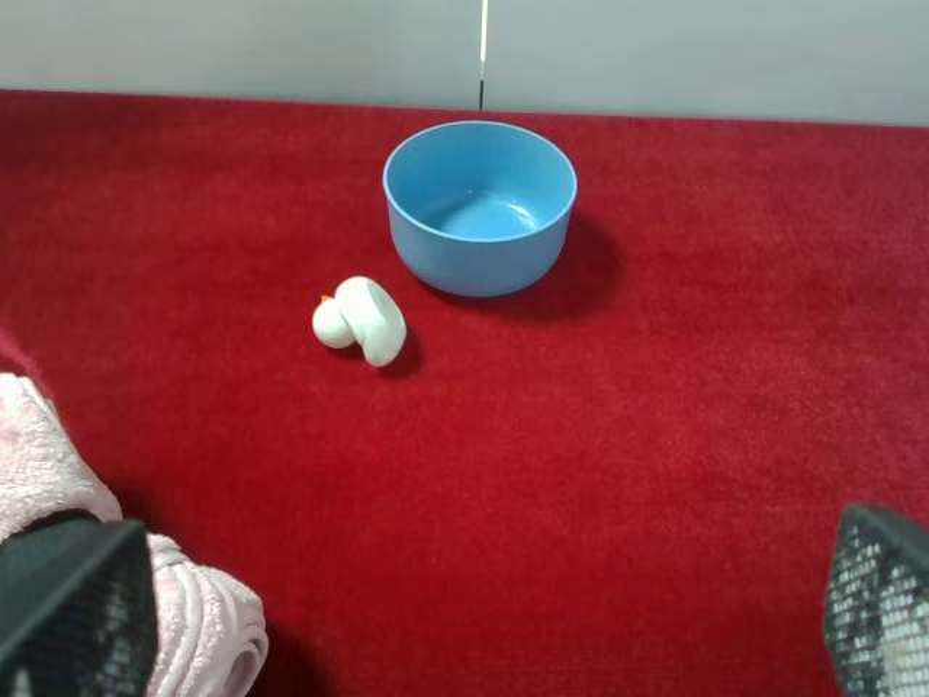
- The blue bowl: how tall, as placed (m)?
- In this pose, the height of the blue bowl is 0.058 m.
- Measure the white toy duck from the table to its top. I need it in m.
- As it sits, the white toy duck is 0.039 m tall.
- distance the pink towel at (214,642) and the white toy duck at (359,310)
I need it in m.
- As the crow flies, the pink towel at (214,642) to the white toy duck at (359,310) is 0.202 m.
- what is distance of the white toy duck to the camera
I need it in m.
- Measured from the camera, the white toy duck is 0.470 m away.
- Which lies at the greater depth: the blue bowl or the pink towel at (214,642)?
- As for the blue bowl and the pink towel at (214,642), the farther away is the blue bowl.
